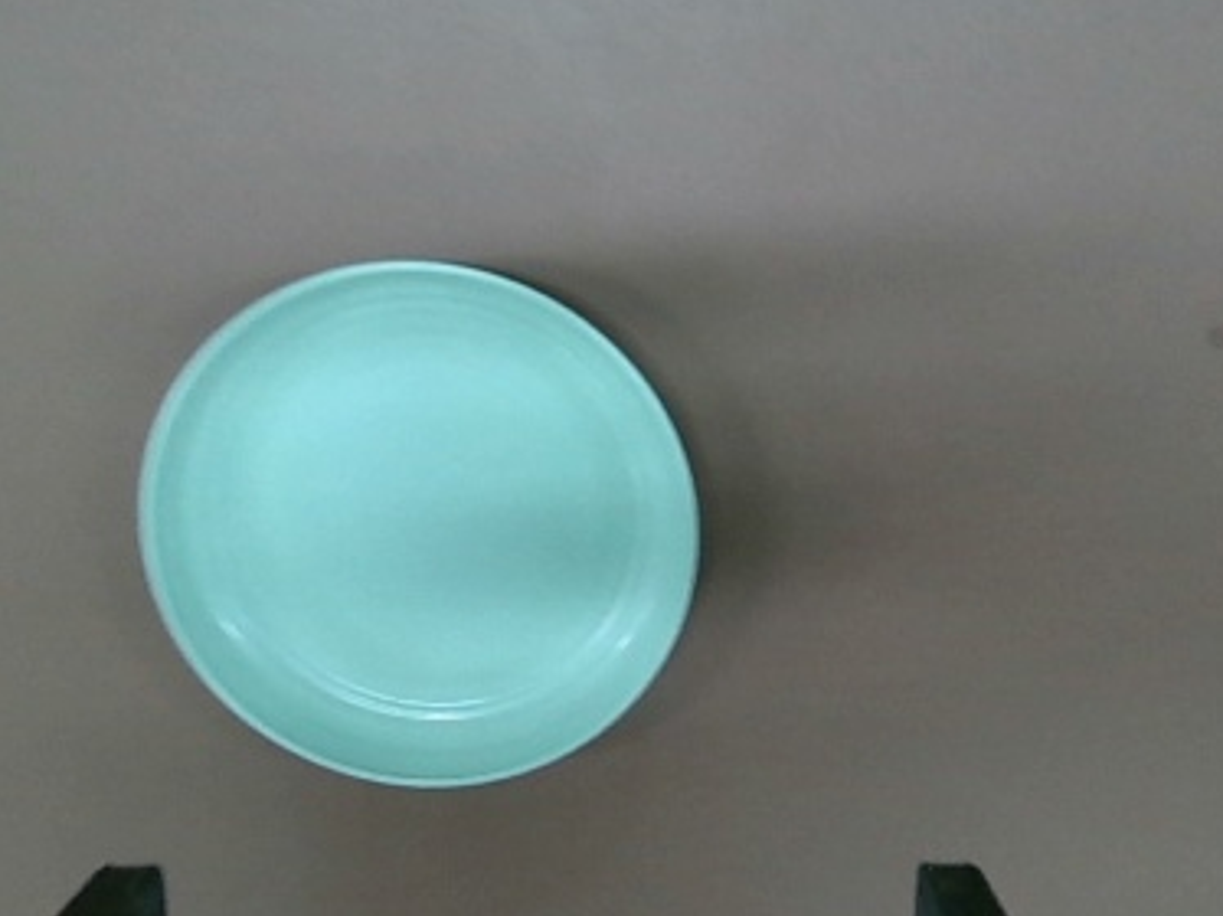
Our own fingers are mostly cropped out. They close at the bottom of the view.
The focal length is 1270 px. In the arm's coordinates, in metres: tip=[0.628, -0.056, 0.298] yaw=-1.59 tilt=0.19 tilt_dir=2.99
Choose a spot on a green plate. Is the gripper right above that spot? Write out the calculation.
Green plate: pixel (423, 521)
Spot straight below the gripper: (613, 365)
Offset right in the image ≈ -0.074 m
Offset up in the image ≈ -0.063 m
Image right, in the arm's axes = (cos(yaw), sin(yaw)) = (cos(-1.59), sin(-1.59)) = (-0.019, -1.000)
Image up, in the arm's axes = (-sin(yaw), cos(yaw)) = (1.000, -0.019)
Move = offset right × image right + offset up × image up = -0.074 × (-0.019, -1.000) + (-0.063) × (1.000, -0.019) = (-0.062, 0.075) m
Target = tip + move = (0.628, -0.056) + (-0.062, 0.075) = (0.566, 0.019) m
Length of the move = √((-0.062)² + 0.075²) = 0.097 m
Lined up (within 0.02 m)? 0.097 ≥ 0.02, so no
